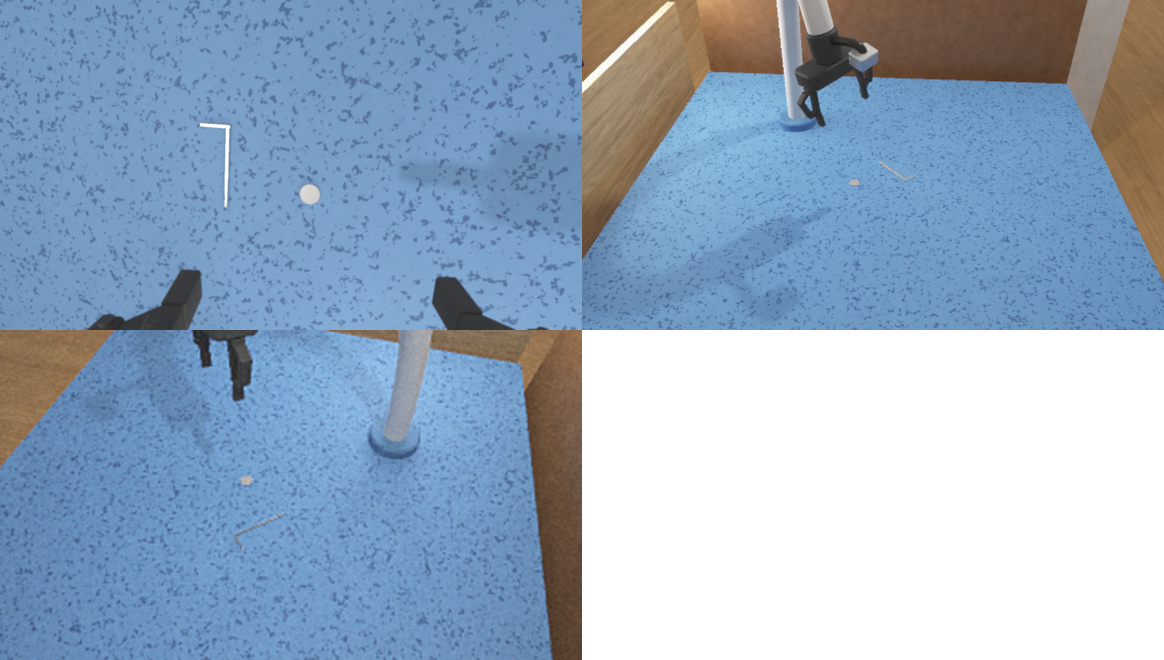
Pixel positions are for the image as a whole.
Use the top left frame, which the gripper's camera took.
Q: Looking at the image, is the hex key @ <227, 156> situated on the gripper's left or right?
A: Should be left.
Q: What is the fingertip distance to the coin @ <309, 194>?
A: It's 19 cm.
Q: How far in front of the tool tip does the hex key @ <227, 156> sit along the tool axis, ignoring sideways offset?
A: About 20 cm along the axis.
